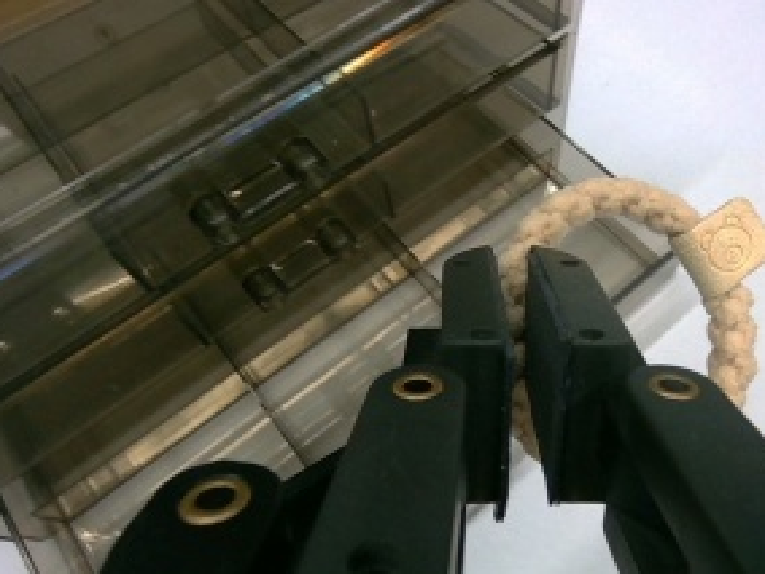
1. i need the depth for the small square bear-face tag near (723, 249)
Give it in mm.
105 mm.
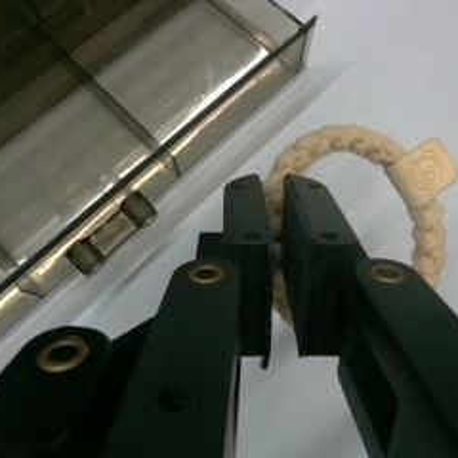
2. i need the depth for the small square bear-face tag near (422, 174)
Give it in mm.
105 mm.
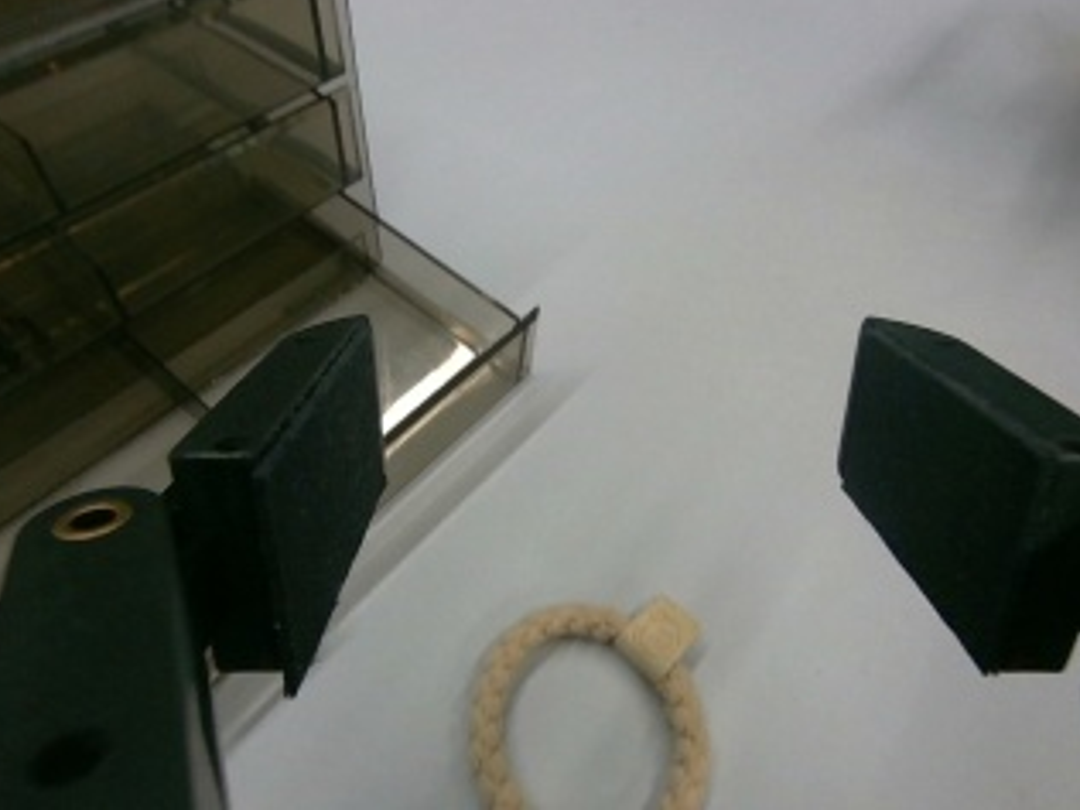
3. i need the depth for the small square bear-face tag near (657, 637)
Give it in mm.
179 mm.
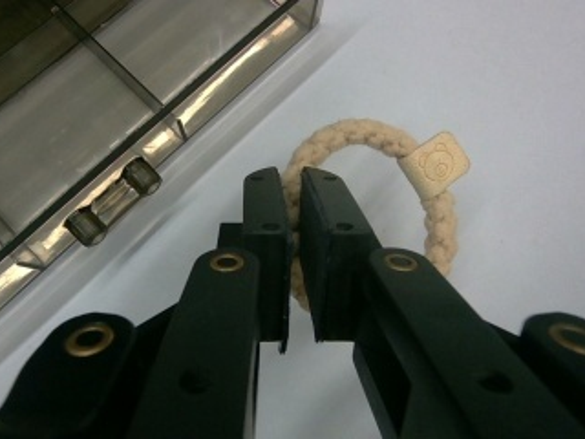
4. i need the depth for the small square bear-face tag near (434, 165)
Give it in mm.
106 mm.
